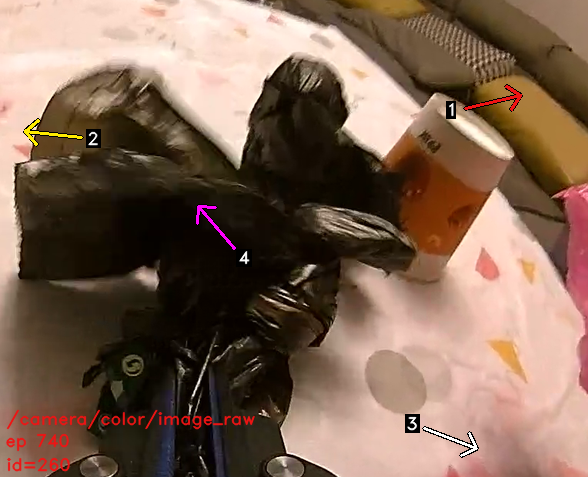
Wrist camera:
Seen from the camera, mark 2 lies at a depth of 20.3 cm.
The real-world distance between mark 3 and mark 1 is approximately 190.2 cm.
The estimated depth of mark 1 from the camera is 172.9 cm.
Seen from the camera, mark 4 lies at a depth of 12.4 cm.
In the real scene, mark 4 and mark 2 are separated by 14.0 cm, point to point.
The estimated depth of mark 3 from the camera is 18.3 cm.
